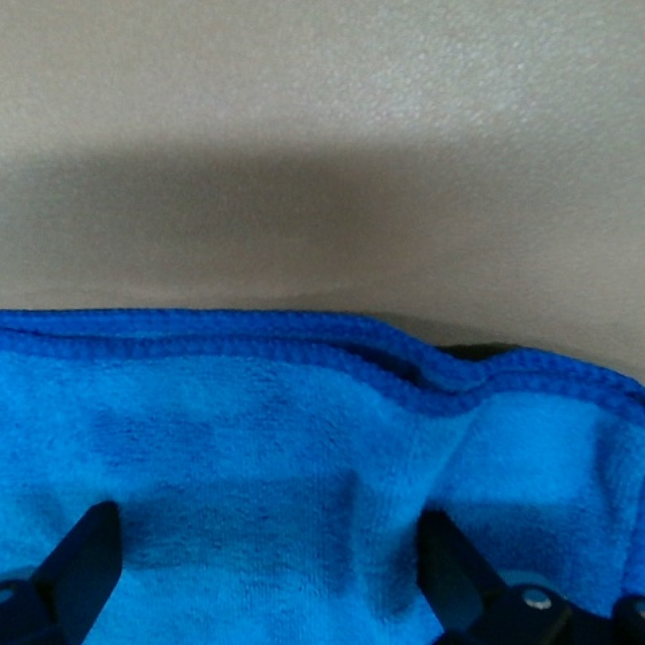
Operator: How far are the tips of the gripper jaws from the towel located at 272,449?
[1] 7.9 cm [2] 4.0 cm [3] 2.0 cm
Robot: [2]
